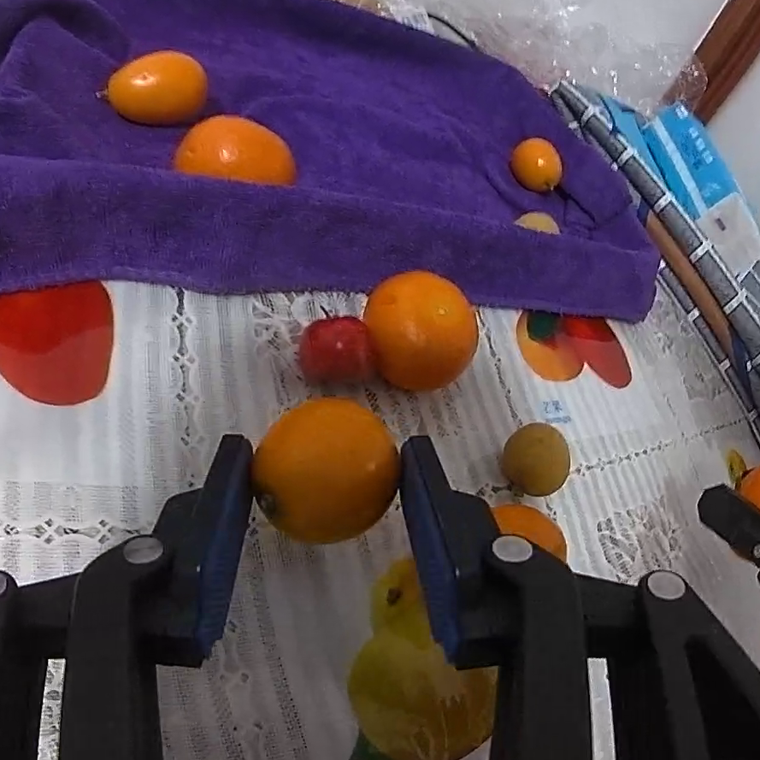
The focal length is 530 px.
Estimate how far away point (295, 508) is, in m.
0.110
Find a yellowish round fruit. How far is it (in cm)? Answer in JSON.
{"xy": [537, 456], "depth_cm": 16.1}
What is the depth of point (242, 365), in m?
0.162
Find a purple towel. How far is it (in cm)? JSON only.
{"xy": [391, 138], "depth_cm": 26.8}
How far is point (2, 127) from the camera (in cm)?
13.0
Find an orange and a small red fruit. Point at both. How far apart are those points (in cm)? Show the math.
Orange: pixel (324, 470), depth ≈ 10.9 cm
Small red fruit: pixel (333, 347), depth ≈ 15.6 cm
Difference in the image plane ≈ 2.4 cm
Depth difference = 15.6 − 10.9 = 4.7 cm
Total distance = √(difference in the image plane² + depth difference²) = √(2.4² + 4.7²) = 5.3 cm
